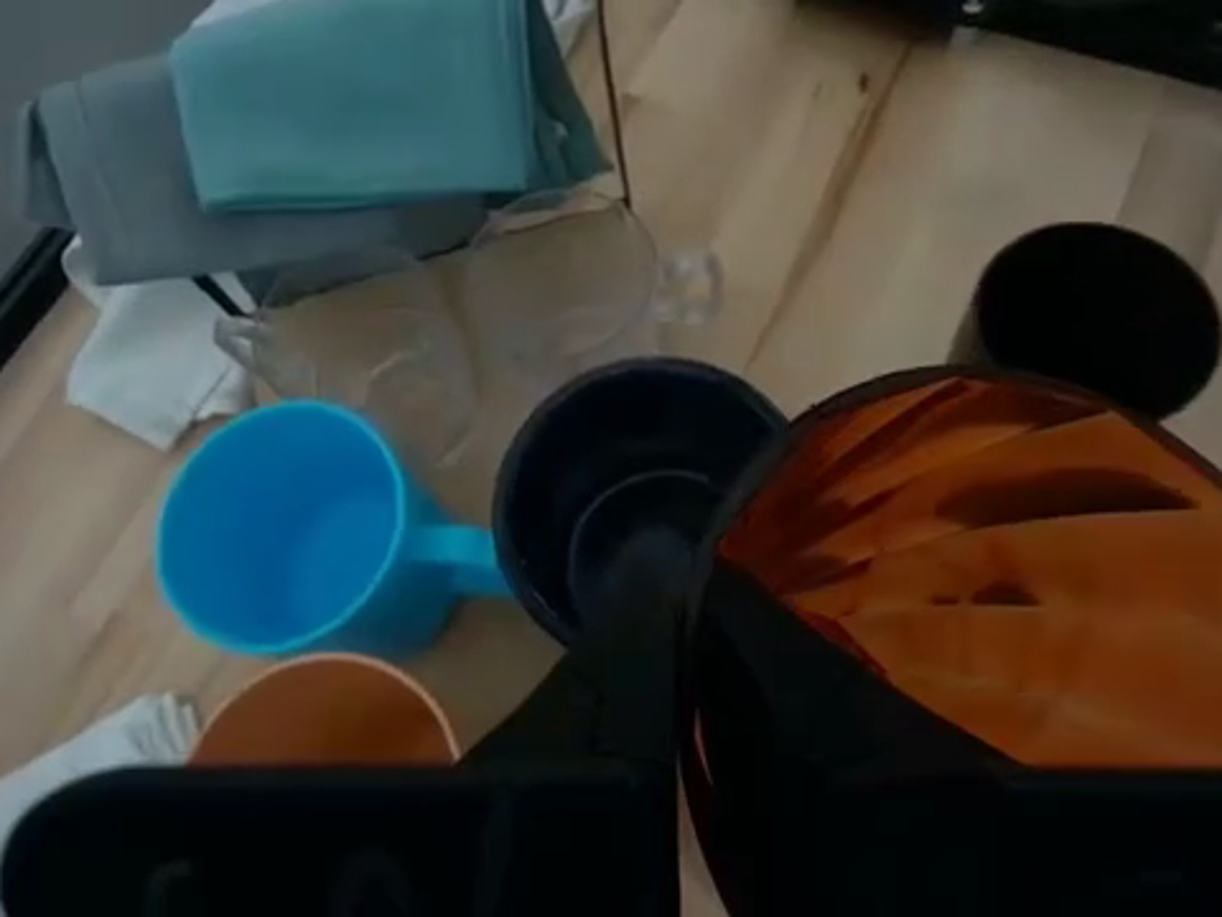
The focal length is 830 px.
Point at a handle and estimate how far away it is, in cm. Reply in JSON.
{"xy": [449, 546], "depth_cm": 27.3}
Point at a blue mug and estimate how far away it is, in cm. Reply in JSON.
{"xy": [314, 551], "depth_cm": 34.5}
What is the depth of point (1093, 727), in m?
0.128
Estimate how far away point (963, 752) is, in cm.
6.1
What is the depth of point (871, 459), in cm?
12.2
